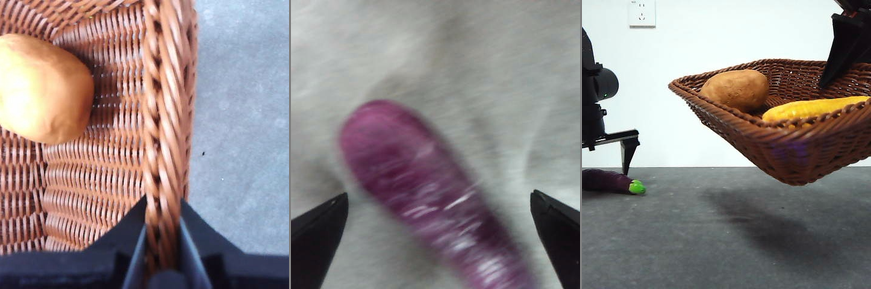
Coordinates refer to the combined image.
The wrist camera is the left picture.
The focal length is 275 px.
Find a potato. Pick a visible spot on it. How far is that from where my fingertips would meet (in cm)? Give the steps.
Where the fingertips would meet: at (164, 199), depth ≈ 13.4 cm
Potato: at (35, 89), depth ≈ 14.4 cm
Forward = object depth - fingertip depth = 14.4 - 13.4 = 1.0 cm
Right of the fingertips ≈ -6.7 cm
Down from the fingertips ≈ -5.6 cm
Straight-line distance = √(forward² + right² + down²) = √(1.0² + (-6.7)² + (-5.6)²) = 8.8 cm
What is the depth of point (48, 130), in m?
0.152
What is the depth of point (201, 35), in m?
0.338
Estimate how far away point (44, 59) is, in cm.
15.1
